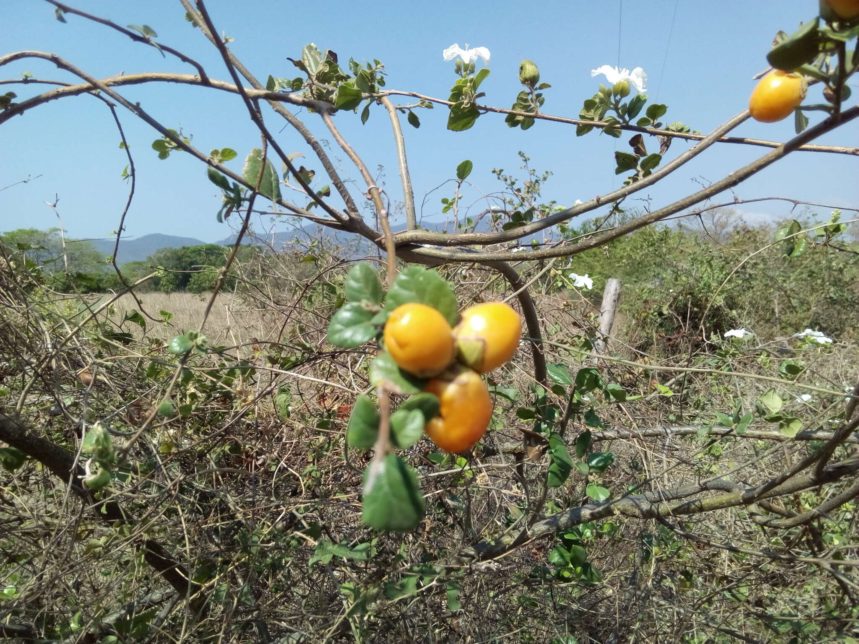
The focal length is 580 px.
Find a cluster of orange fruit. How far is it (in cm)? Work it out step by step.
Position in the image: (454, 362)
Endpoints: (437, 311), (464, 450)
Apparent size = sqrt((464 - 437)**2 + (450 - 311)**2) = 142 px
Physical size ~ 4.8 cm
Depth = focal length * physical size / apparent size = 580 * 4.8 / 142 = 19.6 cm
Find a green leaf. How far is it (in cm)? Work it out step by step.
Position in the image: (391, 495)
Endpoints: (386, 456), (397, 530)
Apparent size = sqrt((397 - 386)**2 + (530 - 456)**2) = 75 px
Physical size ~ 2.2 cm
Depth = focal length * physical size / apparent size = 580 * 2.2 / 75 = 17.0 cm
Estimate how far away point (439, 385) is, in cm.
19.8
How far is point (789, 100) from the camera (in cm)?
25.9
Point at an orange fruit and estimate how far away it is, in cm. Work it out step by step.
Position in the image: (459, 410)
Endpoints: (453, 453), (464, 368)
Apparent size = sqrt((464 - 453)**2 + (453 - 368)**2) = 86 px
Physical size ~ 2.9 cm
Depth = focal length * physical size / apparent size = 580 * 2.9 / 86 = 19.6 cm
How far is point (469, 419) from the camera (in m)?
0.20
